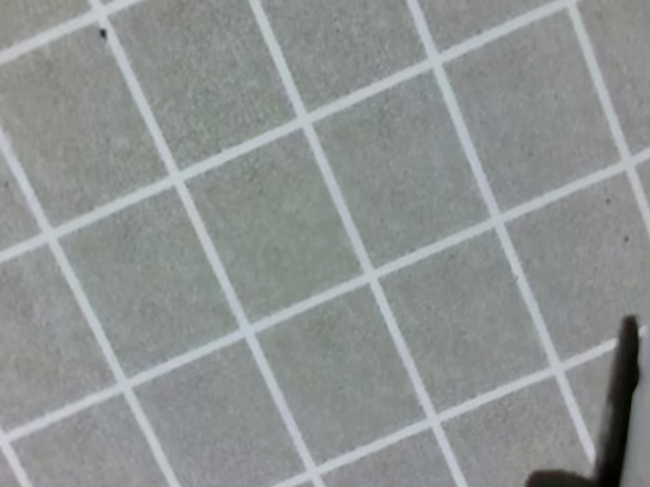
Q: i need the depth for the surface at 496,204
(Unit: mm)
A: 273 mm.
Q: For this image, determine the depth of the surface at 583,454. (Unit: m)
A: 0.289 m.
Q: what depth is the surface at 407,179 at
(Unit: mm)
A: 269 mm.
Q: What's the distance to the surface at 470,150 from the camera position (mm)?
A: 270 mm.
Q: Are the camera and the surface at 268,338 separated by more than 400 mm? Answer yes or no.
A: No.
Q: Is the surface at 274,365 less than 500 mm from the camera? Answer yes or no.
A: Yes.
